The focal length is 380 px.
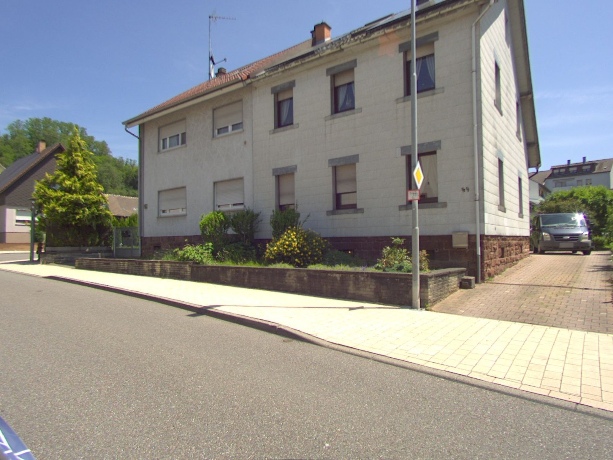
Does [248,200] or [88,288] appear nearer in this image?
[88,288]

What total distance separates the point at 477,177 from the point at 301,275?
513 cm

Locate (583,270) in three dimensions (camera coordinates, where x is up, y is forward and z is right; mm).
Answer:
(-1182, 11783, 8334)

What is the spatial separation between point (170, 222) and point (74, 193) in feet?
20.8

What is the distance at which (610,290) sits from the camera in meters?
8.22

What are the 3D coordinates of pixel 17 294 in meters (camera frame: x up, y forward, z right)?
(-1.66, 9.91, -7.68)

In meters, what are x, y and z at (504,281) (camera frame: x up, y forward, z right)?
(-1.28, 9.96, 5.07)

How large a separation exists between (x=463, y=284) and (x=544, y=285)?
1.79m

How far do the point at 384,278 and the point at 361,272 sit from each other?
525 millimetres

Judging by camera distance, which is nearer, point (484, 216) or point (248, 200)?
point (484, 216)

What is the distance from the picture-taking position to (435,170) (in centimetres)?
1124

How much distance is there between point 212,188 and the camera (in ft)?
52.7

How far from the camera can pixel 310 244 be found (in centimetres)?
1063

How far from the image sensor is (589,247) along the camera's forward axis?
1694cm

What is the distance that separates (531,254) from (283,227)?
1217 centimetres

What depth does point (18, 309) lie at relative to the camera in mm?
7791

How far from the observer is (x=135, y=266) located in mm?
13505

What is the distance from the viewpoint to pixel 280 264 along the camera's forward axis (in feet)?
34.5

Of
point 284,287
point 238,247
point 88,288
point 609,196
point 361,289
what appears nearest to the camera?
point 361,289

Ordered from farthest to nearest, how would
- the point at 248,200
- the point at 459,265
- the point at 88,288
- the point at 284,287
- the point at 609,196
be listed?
the point at 609,196 > the point at 248,200 > the point at 88,288 > the point at 459,265 > the point at 284,287

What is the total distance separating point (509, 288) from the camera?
9.16 m

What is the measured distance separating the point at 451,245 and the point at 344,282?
3.60 metres
